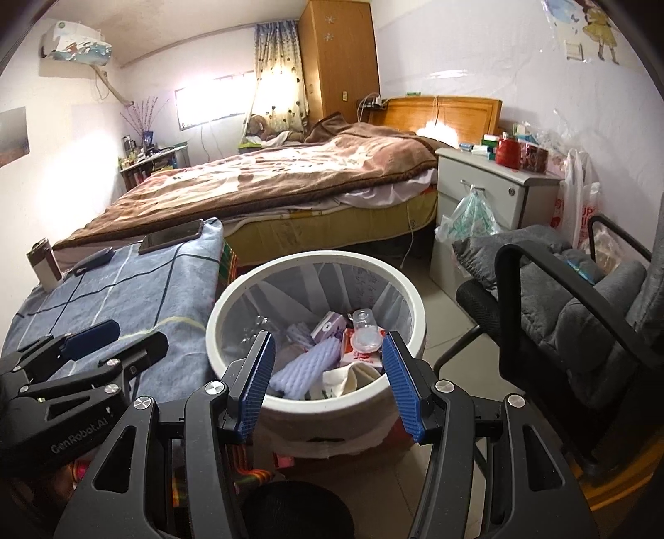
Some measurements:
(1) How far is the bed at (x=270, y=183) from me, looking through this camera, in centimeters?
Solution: 97.7
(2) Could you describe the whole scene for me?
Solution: A lined white bin holding assorted trash sits in the middle of a bedroom, with black and blue gripper jaws in front of it. Behind it is a bed with a brown blanket, next to a pale bedside cabinet and a tall wooden cupboard. A blue-grey checked cloth covers a surface on the left, and a black-armed chair with grey padded fabric on it stands on the right.
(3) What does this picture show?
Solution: It shows a lived-in bedroom seen from behind robot grippers, with an open trash bin in front of a bed.
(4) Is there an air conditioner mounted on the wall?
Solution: Yes, up in the left corner.
